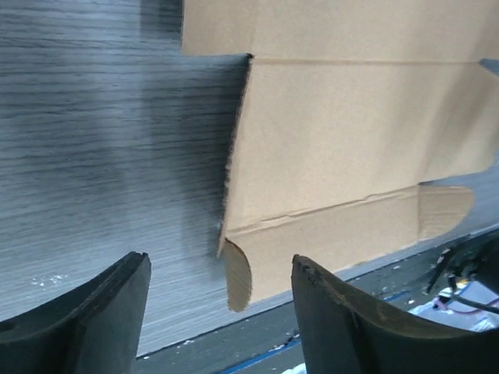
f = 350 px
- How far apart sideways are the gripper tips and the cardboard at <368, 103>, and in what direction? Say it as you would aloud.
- Right by eight centimetres
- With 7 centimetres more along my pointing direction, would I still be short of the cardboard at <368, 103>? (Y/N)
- Y
